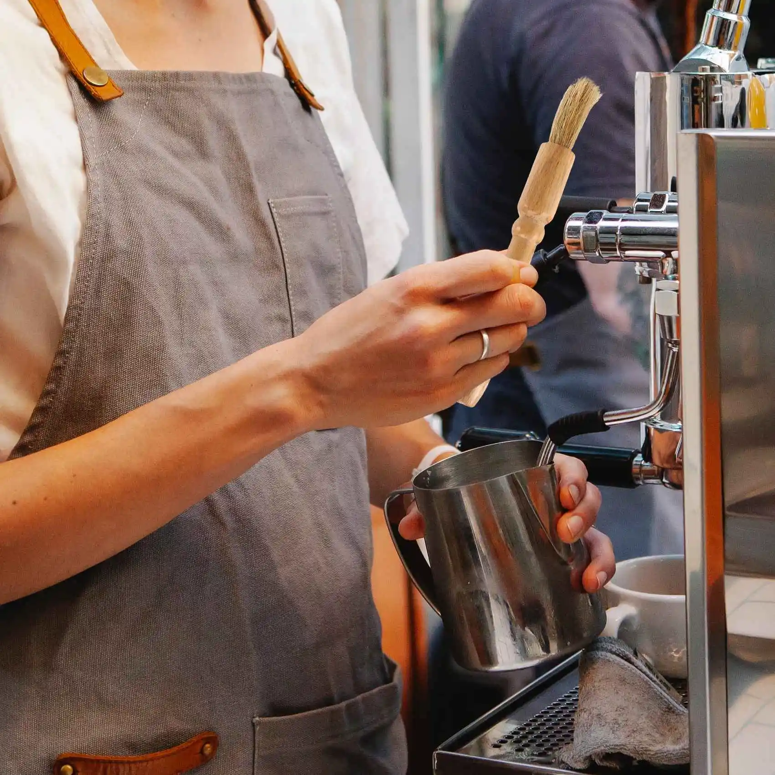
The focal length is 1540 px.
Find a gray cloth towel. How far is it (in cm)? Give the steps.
Position in the image: (625, 712)
Opposite edges: (590, 645), (653, 763)
Apparent span = √((653 − 590)² + (763 − 645)²) = 134 px
Physical span ≈ 6.9 cm
Depth = focal length × physical span ÷ apparent span = 1540 × 6.9 ÷ 134 = 79.3 cm
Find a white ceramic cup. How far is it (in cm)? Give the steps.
Position in the image: (651, 611)
Opposite edges: (637, 558), (668, 677)
Apparent span = √((668 − 637)² + (677 − 558)²) = 123 px
Physical span ≈ 7.1 cm
Depth = focal length × physical span ÷ apparent span = 1540 × 7.1 ÷ 123 = 88.9 cm
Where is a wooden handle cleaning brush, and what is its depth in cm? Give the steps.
Position in the image: (547, 180)
Opposite edges: (466, 404), (584, 78)
Apparent span = √((584 − 466)² + (404 − 78)²) = 347 px
Physical span ≈ 17.7 cm
Depth = focal length × physical span ÷ apparent span = 1540 × 17.7 ÷ 347 = 78.6 cm
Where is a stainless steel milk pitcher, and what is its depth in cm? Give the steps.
Position in the image: (498, 559)
Opposite edges: (452, 458), (544, 659)
Apparent span = √((544 − 452)² + (659 − 458)²) = 221 px
Physical span ≈ 11.6 cm
Depth = focal length × physical span ÷ apparent span = 1540 × 11.6 ÷ 221 = 80.8 cm
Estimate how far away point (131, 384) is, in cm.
85.3
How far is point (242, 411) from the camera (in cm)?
80.6
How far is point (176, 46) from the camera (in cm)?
93.7
